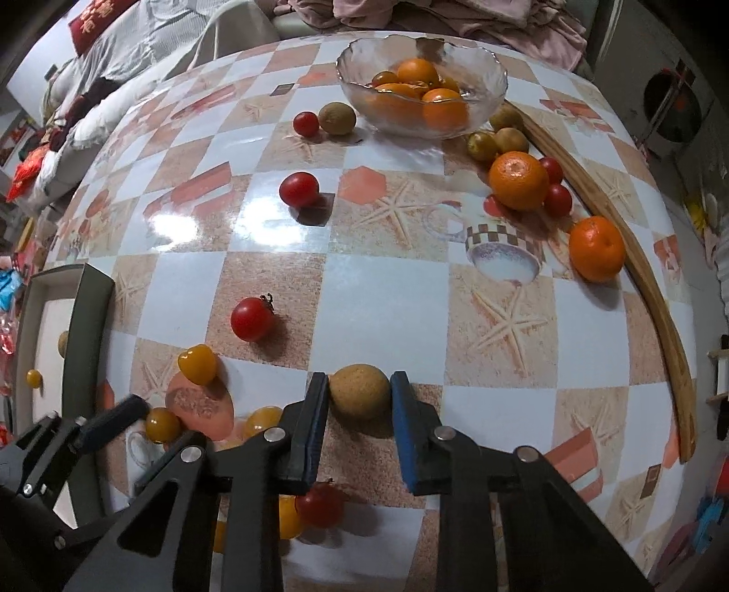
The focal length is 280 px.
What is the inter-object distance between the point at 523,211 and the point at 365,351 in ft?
0.429

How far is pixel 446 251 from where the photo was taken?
144 millimetres

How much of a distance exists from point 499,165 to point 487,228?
1.54 inches

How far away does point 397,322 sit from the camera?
13.7 centimetres

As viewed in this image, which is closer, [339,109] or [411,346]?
[411,346]

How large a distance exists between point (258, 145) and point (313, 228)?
0.337 ft

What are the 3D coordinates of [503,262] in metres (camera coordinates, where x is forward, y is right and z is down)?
(0.139, 0.081, -0.027)

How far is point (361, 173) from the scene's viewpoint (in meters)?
0.165

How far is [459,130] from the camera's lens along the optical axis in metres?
0.146

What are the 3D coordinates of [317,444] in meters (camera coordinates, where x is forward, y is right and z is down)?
(0.086, -0.013, 0.045)

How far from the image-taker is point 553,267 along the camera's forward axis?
0.136 metres

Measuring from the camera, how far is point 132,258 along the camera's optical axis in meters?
0.171

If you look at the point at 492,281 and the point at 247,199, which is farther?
the point at 247,199

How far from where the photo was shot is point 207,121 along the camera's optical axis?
21.1cm

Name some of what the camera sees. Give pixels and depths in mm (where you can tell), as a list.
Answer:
- tan longan (359, 390): 110 mm
- wooden strip (647, 283)
- glass bowl (495, 80)
- red tomato (321, 506): 100 mm

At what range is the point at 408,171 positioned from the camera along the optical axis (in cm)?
16.2

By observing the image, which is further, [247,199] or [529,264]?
[247,199]

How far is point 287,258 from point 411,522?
156 mm
